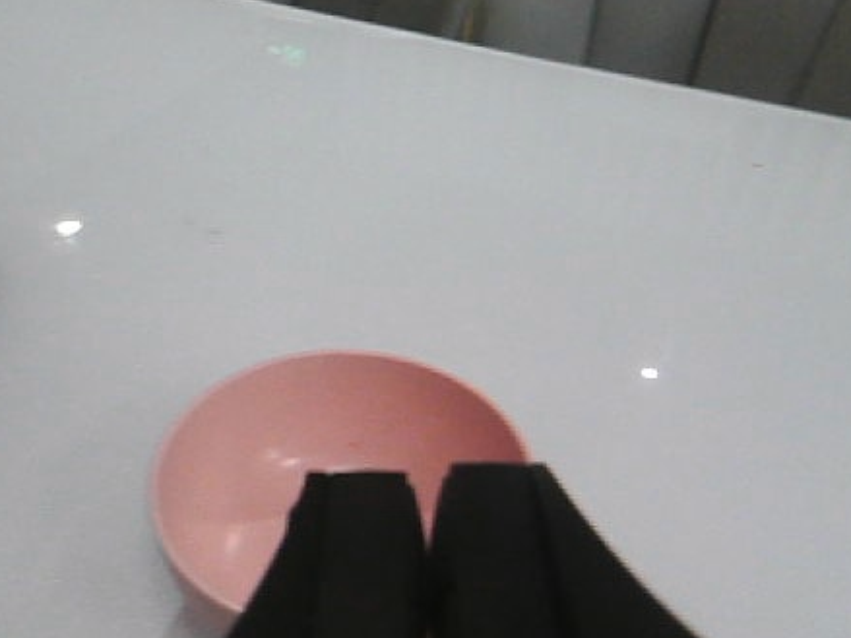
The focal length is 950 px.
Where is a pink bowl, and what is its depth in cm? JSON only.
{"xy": [326, 410], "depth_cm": 38.9}
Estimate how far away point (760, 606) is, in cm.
37.5
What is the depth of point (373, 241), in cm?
57.6
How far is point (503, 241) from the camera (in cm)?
58.9
